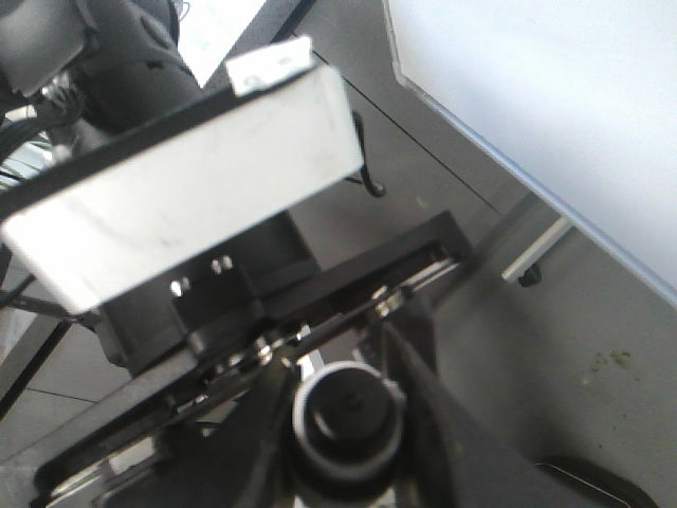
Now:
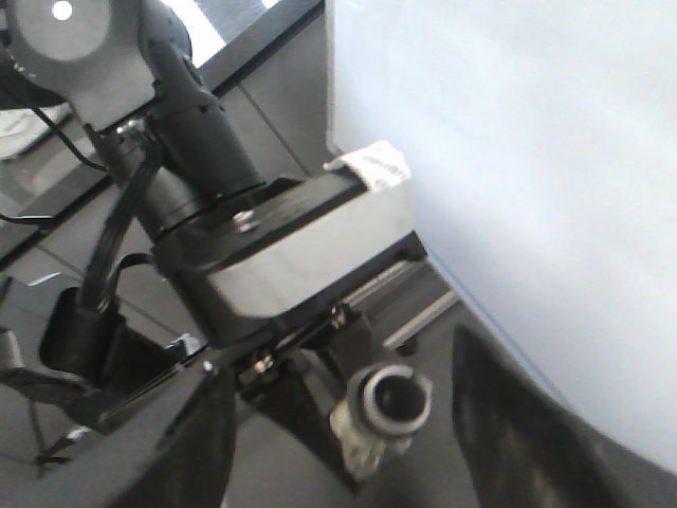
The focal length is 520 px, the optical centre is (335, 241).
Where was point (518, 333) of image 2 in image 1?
[640, 251]
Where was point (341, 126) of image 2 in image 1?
[407, 50]
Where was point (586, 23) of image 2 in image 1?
out of view
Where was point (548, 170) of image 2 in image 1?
[653, 46]
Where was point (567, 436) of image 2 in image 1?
on the gripper
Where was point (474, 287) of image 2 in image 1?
[580, 204]
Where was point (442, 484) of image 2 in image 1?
on the gripper
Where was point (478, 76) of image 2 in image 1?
out of view
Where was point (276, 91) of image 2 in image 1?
[336, 28]
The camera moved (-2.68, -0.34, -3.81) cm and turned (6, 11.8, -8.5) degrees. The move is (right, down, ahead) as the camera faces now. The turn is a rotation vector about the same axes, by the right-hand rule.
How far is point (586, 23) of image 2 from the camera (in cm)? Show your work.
Match in image 1: out of view, so can't triangulate
Depth ≈ 33.3 cm
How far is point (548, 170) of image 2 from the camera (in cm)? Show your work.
Match in image 1: (653, 46)
Lens distortion: small
Corrected for the turn = (653, 46) rotated by (-6, -11.8, 8.5) degrees = (532, 157)
Disparity in x = 532 − 548 = -16 px
Pixels from centre = 532 − 335 = 197 px
Depth = (focal length × move right − pixels from centre × move ahead) ÷ disparity = (520 × (-2.68) − 197 × (-3.81)) ÷ (-16) = (-1393.6 − (-750.57)) ÷ (-16) = -643.03 ÷ (-16) = 40.2 cm
